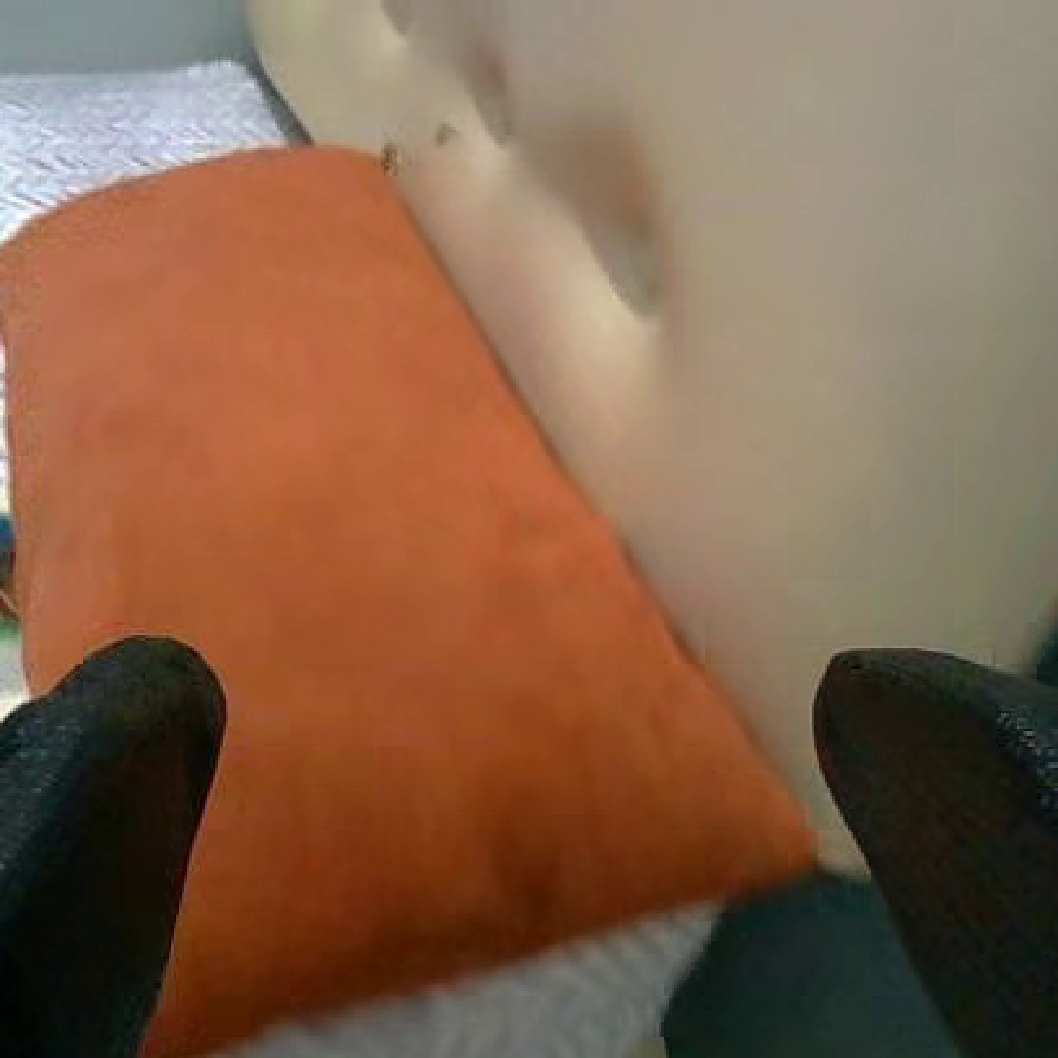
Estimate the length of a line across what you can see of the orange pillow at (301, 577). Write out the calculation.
Actual span ≈ 20.5 cm
Edge pixels: (23, 662), (579, 494)
Apparent span = √((579 − 23)² + (662 − 494)²) = 581 px
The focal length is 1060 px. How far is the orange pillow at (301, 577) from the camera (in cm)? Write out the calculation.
Depth = focal length × actual span ÷ apparent span = 1060 × 20.5 ÷ 581 = 37.4 cm
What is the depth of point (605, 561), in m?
0.356
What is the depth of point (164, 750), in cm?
8.7
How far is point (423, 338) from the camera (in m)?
0.443
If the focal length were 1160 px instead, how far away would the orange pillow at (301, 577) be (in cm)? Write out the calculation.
Depth = focal length × actual span ÷ apparent span = 1160 × 20.5 ÷ 581 = 40.9 cm
